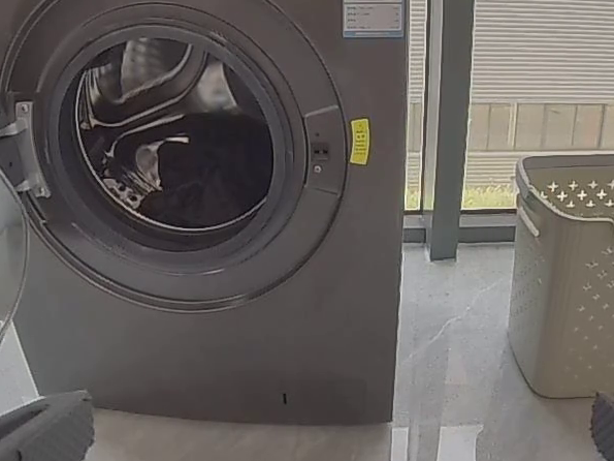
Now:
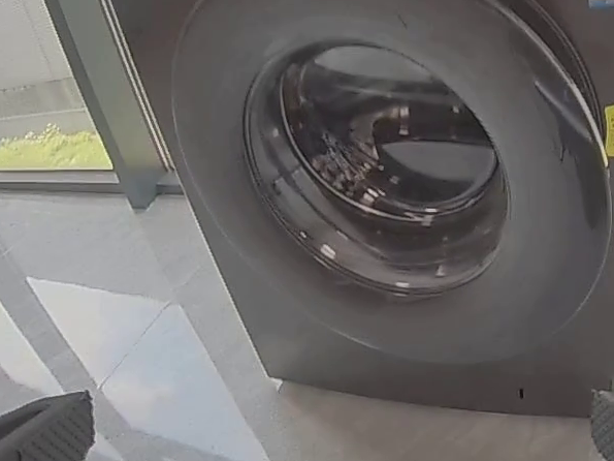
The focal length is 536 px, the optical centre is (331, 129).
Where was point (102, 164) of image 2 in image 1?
out of view
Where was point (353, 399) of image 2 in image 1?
[124, 416]
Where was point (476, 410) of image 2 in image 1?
[244, 423]
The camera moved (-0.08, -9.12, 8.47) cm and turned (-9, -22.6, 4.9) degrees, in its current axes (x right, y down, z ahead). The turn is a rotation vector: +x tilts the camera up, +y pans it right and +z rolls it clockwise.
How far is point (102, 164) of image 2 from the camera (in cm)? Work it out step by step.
In image 1: out of view, so can't triangulate
Estimated depth ≈ 181.6 cm
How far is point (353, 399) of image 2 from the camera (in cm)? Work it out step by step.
In image 1: (124, 416)
Lens distortion: too large to triangulate
Estimated depth ≈ 81.1 cm
